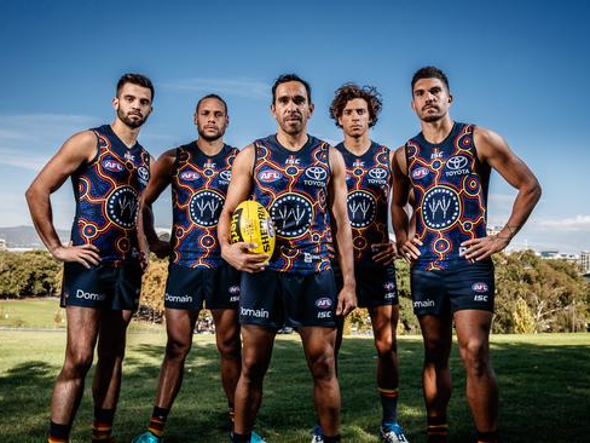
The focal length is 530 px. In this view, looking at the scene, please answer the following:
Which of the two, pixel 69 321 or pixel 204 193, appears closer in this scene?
pixel 69 321

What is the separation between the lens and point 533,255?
68.4 meters

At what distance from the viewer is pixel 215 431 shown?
6.31 meters

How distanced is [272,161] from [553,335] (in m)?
28.4

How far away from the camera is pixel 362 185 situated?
21.0 ft

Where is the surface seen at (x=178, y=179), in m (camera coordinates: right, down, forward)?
(-1.33, -0.48, 6.11)

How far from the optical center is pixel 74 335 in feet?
16.2

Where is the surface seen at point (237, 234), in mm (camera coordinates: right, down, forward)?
(-492, 109, 4576)

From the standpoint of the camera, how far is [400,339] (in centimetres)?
2309

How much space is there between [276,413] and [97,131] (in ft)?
14.7

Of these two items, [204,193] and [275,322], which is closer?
[275,322]

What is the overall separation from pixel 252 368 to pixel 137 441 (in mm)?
1926

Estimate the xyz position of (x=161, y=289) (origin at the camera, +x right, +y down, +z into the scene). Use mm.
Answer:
(-12128, 6202, 48548)

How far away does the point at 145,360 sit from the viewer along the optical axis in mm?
14297

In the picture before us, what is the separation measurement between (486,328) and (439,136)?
6.39 ft

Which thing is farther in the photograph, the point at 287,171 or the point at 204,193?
the point at 204,193

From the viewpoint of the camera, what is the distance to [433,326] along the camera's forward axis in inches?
203

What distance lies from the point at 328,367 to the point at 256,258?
1107 mm

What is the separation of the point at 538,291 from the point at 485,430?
68800 millimetres

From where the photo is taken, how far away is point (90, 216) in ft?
16.9

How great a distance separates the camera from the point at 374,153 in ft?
21.6
